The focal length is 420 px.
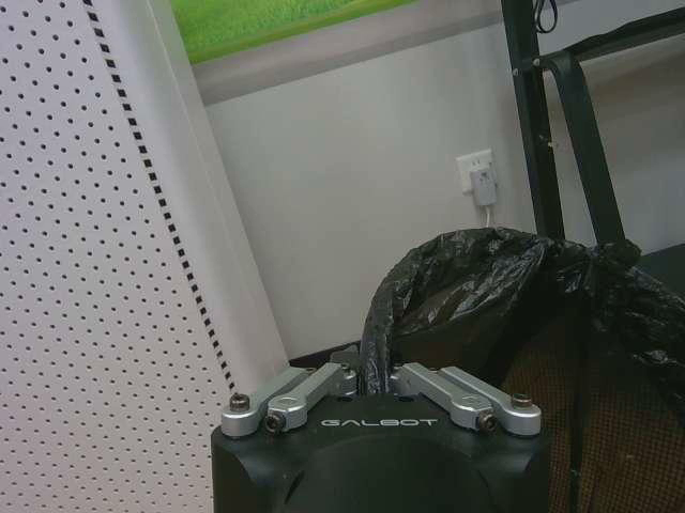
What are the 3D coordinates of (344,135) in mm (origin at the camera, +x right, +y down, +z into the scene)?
(1, -291, 951)

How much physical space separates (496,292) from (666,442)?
0.145 m

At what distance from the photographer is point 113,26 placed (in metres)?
0.408

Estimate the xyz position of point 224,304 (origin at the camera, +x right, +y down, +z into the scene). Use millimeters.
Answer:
(-140, 48, 494)

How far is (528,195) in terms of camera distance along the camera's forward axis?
1.017m

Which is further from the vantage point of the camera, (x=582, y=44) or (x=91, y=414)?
(x=582, y=44)

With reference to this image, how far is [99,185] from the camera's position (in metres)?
0.428

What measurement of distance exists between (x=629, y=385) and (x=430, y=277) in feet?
0.513

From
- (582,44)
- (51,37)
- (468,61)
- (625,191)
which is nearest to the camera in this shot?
(51,37)

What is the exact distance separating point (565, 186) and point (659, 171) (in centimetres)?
24.2

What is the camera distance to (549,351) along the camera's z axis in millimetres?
287

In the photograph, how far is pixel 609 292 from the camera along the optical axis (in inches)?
10.78

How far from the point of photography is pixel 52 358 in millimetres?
467

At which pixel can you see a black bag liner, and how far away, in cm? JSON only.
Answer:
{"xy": [471, 289], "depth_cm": 25.7}

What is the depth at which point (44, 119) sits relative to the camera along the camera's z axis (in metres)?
0.409

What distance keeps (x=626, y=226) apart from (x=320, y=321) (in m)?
0.810

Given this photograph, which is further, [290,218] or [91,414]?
[290,218]

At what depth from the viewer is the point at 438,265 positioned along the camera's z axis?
0.253 metres
